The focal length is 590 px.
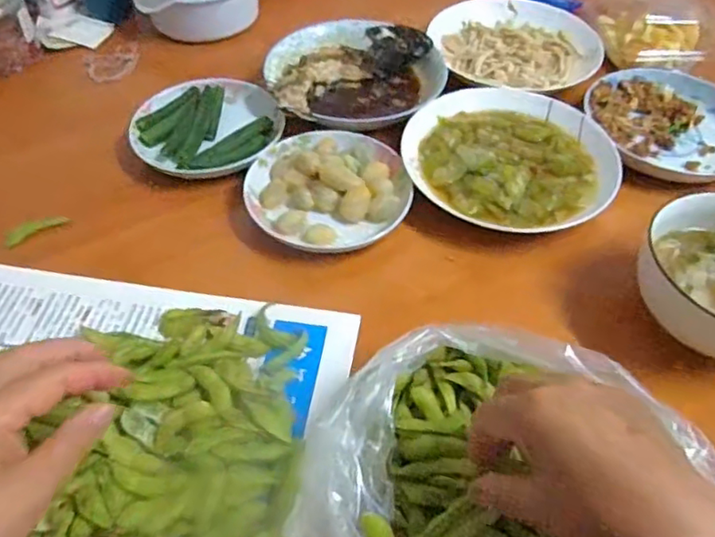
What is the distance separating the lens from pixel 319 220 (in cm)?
53.3

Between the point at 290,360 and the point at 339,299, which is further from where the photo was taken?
the point at 339,299

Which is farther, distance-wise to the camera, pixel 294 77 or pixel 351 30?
pixel 351 30

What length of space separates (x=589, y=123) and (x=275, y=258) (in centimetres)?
35.1

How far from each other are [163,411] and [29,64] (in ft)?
1.782

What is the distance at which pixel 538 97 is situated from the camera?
62.1 centimetres

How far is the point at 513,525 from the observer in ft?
1.131

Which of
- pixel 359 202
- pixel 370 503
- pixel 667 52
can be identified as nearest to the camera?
pixel 370 503

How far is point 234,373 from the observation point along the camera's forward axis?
1.377ft

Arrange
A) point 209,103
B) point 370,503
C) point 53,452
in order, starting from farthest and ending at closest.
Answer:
point 209,103, point 370,503, point 53,452

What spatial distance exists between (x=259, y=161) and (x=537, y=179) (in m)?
0.267

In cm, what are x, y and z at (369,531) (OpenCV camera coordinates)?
(0.7, 15.1, 34.5)

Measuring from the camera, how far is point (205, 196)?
55.9 centimetres

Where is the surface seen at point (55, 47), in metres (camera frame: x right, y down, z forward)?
(-0.383, -0.281, 0.739)

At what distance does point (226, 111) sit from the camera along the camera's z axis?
64.3 centimetres

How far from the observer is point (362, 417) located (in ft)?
1.241

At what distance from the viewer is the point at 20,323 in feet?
1.578

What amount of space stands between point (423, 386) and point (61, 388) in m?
0.237

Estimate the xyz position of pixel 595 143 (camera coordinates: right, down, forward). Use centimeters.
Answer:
(23.9, -12.5, 58.2)

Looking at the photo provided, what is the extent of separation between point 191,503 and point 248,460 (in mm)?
42

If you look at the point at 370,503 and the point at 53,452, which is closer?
the point at 53,452

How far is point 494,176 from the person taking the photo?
22.03 inches

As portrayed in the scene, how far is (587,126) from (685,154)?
0.355 ft
